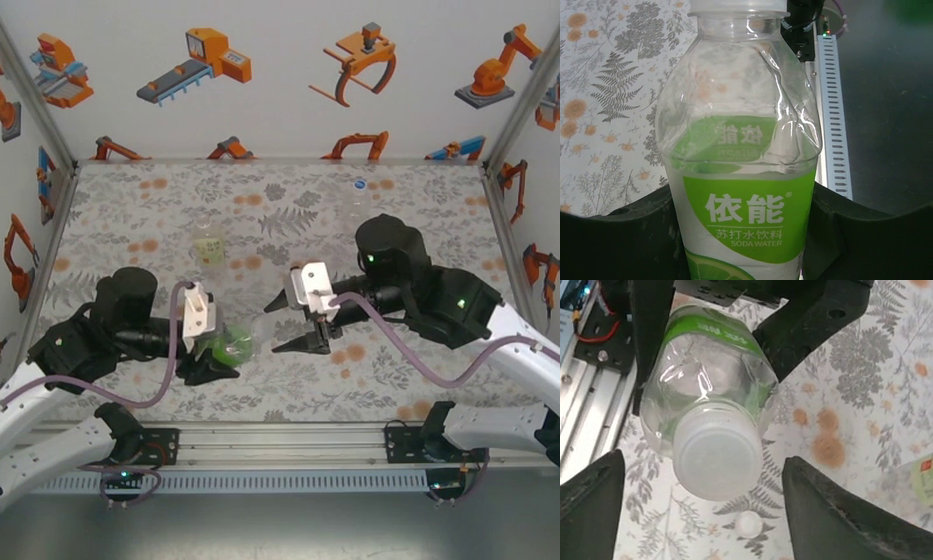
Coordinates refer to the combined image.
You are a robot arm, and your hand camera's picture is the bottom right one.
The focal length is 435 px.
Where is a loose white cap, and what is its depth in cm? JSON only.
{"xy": [747, 526], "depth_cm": 49.4}
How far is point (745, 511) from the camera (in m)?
0.50
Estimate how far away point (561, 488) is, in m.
0.11
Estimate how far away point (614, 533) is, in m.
0.14
